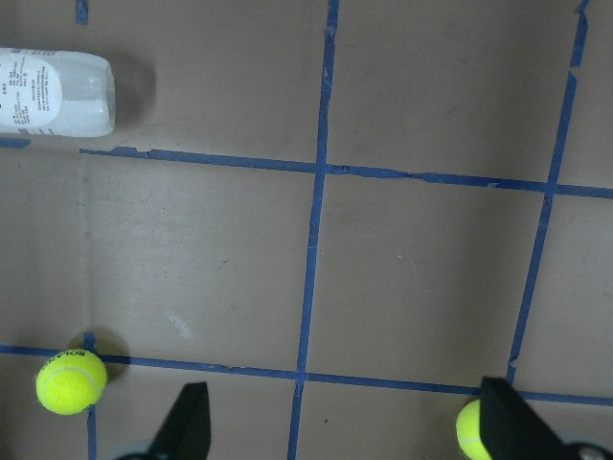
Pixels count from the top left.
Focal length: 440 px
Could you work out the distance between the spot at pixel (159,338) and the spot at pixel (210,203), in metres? 0.171 metres
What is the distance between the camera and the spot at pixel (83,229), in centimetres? 47.8 centimetres
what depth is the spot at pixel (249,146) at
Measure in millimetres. 452 millimetres
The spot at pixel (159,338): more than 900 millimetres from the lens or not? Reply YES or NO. NO
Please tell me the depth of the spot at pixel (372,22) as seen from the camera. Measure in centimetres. 42.2 centimetres
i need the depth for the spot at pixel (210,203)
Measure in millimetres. 467 millimetres
